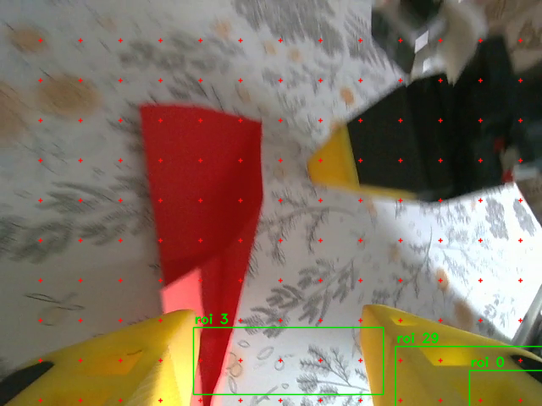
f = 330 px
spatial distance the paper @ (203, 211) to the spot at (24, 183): 88 millimeters
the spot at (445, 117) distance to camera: 167 millimeters
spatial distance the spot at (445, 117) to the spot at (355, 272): 132 millimeters
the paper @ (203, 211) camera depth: 197 millimeters
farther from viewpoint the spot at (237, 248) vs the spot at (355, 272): the spot at (355, 272)
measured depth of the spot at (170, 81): 223 millimeters
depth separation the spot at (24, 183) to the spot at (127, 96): 46 millimeters
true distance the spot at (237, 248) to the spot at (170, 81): 122 millimeters
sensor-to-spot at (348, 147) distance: 176 millimeters
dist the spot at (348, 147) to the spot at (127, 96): 137 millimeters
